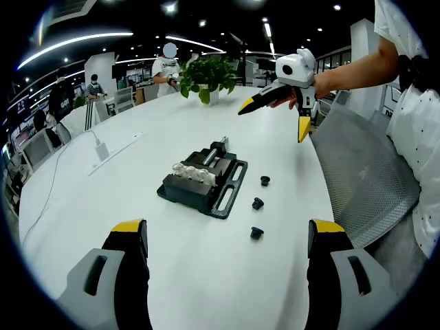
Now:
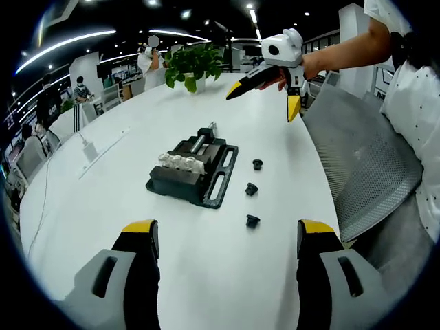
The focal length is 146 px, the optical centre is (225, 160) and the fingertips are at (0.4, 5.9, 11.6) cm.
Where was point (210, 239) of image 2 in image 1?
[215, 247]
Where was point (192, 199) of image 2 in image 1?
[201, 208]
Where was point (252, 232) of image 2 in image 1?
[256, 243]
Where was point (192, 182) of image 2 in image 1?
[203, 193]
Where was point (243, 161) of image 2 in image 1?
[251, 177]
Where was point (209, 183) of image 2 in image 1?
[218, 195]
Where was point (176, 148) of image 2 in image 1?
[188, 159]
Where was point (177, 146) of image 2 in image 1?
[189, 157]
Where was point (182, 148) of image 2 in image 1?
[194, 159]
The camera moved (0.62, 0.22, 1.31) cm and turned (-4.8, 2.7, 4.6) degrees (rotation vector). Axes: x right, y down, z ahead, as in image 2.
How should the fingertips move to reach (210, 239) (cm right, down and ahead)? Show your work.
In image 1: (215, 247)
Lens distortion: too large to triangulate
Depth by eye: about 16.2 cm
Right of the camera: about -1.9 cm
Down from the camera: about 9.9 cm
Offset = (right, down, depth) - fingertips = (-1.9, 9.9, 16.2) - (0.4, 5.9, 11.6) = (-2.3, 4.0, 4.6) cm
Between the fingers? no
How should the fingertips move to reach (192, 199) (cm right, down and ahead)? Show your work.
In image 1: (201, 208)
Lens distortion: small
Corrected for the turn = (201, 208) rotated by (4.8, -2.7, -4.6) degrees = (198, 197)
Parallax in x = 198 - 192 = 6 px, too small to triangulate
Depth by eye: about 19.9 cm
Right of the camera: about -4.7 cm
Down from the camera: about 5.6 cm
Offset = (right, down, depth) - fingertips = (-4.7, 5.6, 19.9) - (0.4, 5.9, 11.6) = (-5.1, -0.3, 8.3) cm
Between the fingers? no
